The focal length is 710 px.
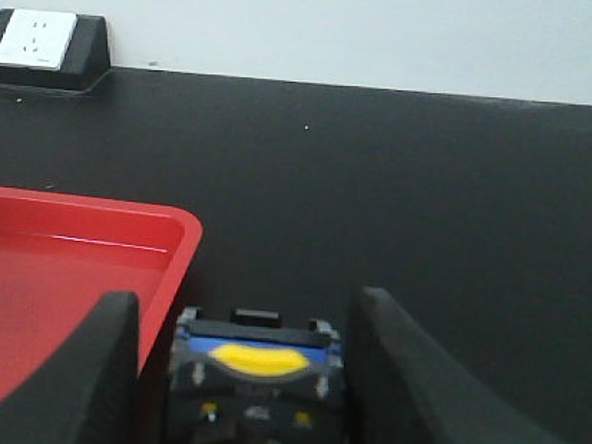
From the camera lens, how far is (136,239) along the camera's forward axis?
57.9 centimetres

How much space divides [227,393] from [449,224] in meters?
0.567

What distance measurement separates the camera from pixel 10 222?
0.589 metres

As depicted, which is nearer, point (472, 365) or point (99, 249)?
point (472, 365)

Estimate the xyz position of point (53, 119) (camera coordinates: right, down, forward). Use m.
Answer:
(-0.274, -0.115, 0.780)

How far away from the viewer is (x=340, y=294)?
0.548 meters

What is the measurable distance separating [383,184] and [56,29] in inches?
18.36

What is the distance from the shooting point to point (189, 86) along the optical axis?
867 mm

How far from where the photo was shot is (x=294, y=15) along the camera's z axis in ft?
2.773

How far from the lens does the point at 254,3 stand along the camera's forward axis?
845mm

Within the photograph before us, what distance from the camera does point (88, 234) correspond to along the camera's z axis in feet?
1.914

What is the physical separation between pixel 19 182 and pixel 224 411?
2.100ft

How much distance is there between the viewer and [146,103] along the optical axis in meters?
0.820

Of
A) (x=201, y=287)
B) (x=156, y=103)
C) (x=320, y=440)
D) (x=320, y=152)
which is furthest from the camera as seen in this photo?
(x=156, y=103)

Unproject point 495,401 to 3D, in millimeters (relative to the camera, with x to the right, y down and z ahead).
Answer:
(24, 22, 91)

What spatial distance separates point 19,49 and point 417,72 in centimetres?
49.1

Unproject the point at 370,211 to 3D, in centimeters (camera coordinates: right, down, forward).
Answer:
(6.6, -1.0, 64.7)

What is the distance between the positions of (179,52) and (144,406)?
565mm

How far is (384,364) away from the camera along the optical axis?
0.331ft

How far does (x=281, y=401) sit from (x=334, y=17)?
0.803m

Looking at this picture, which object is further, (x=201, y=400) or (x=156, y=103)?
(x=156, y=103)

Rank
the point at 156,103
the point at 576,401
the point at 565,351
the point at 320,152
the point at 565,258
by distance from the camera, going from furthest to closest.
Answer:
the point at 156,103, the point at 320,152, the point at 565,258, the point at 565,351, the point at 576,401

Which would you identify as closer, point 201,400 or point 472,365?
point 201,400
